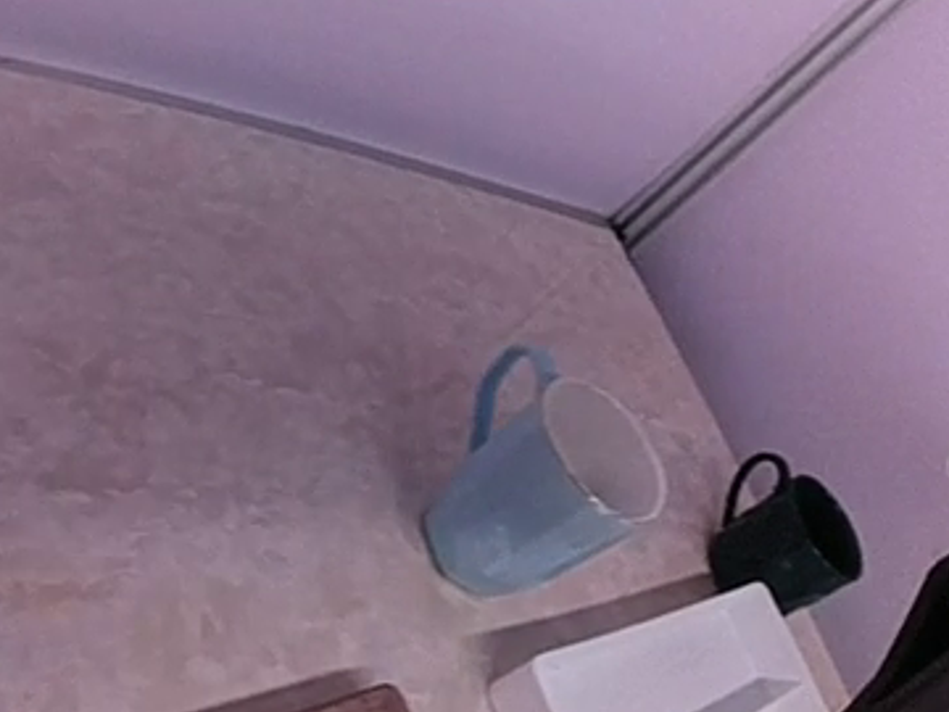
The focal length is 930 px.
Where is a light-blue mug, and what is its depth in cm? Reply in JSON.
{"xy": [552, 486], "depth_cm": 42.5}
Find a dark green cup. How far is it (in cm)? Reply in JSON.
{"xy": [794, 544], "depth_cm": 61.5}
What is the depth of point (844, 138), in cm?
81.0
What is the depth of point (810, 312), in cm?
83.3
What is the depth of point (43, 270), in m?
0.431
